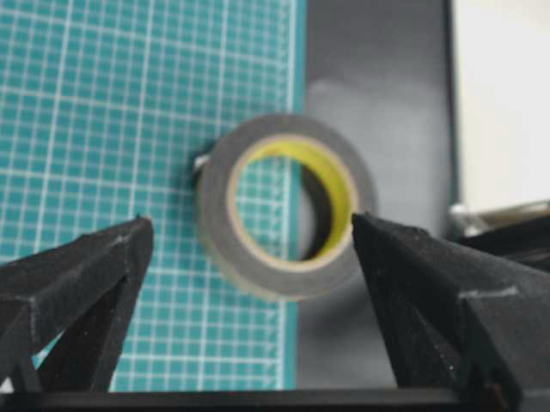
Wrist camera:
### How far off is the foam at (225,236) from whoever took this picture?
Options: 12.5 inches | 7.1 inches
12.5 inches

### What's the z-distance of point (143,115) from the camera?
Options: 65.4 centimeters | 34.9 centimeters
34.9 centimeters

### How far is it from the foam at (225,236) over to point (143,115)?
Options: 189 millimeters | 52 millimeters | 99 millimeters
99 millimeters

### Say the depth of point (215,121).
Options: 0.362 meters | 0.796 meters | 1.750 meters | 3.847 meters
0.362 meters

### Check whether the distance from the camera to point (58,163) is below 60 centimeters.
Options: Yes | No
Yes

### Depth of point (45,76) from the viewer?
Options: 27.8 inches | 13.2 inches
13.2 inches

